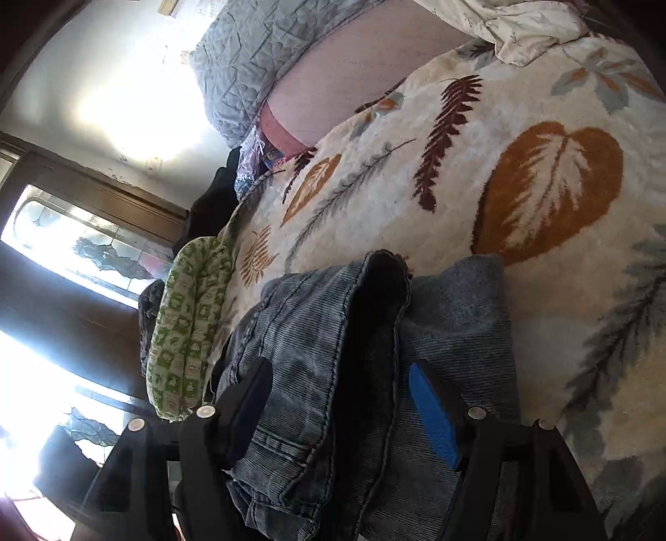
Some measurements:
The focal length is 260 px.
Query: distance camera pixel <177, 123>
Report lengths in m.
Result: I'd estimate 0.733 m.
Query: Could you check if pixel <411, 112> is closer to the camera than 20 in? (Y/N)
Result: Y
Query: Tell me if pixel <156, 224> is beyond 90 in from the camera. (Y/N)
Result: N
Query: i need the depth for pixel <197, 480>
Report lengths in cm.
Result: 4.5 cm or so.
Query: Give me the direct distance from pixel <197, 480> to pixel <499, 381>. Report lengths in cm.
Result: About 12.5 cm apart.
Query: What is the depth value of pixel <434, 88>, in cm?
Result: 25.7 cm or so.
